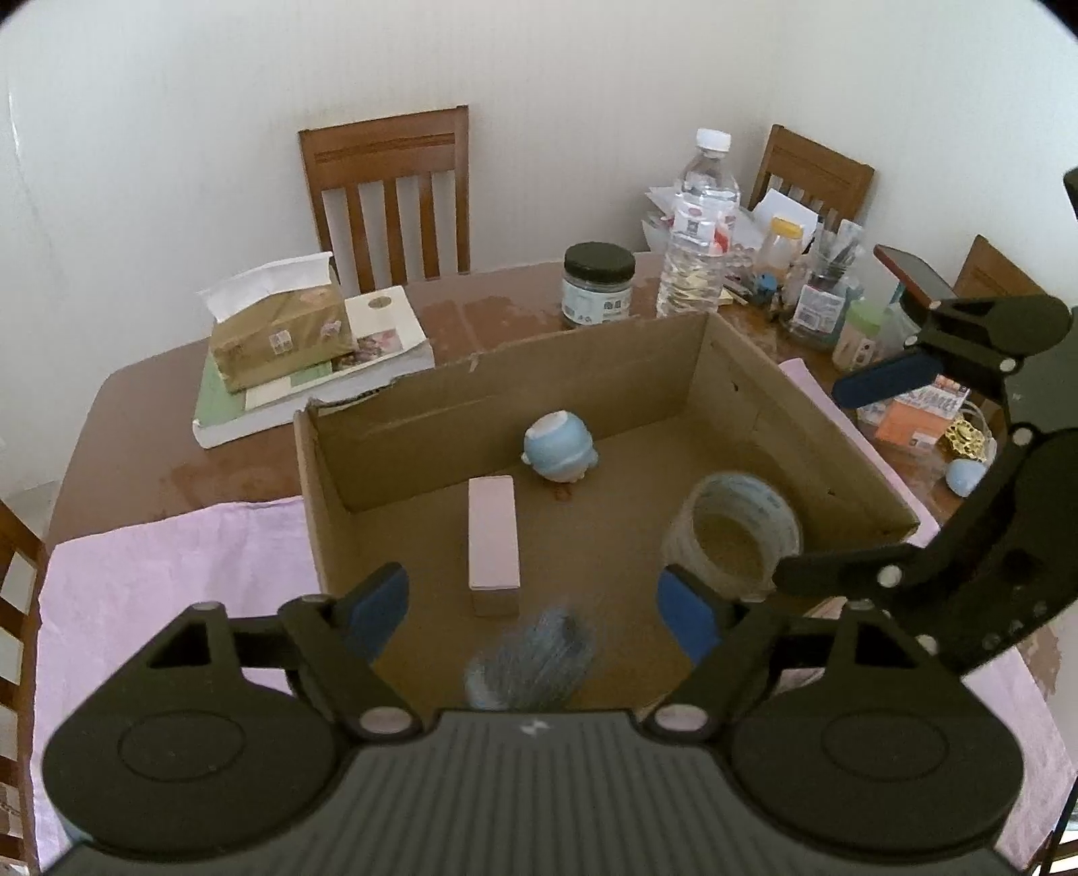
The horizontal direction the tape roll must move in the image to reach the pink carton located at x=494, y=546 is left.
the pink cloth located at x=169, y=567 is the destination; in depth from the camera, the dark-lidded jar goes closer
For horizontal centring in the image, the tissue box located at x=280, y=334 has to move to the right.
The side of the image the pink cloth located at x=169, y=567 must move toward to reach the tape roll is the right.
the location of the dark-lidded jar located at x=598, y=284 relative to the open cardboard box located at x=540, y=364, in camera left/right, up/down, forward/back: 59 millimeters to the right, 104 millimeters up and 136 millimeters forward
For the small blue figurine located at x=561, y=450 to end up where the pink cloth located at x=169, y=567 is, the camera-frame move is 293 millimeters to the left, 88 millimeters down and 31 millimeters back.
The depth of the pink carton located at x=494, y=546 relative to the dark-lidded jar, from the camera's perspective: closer.
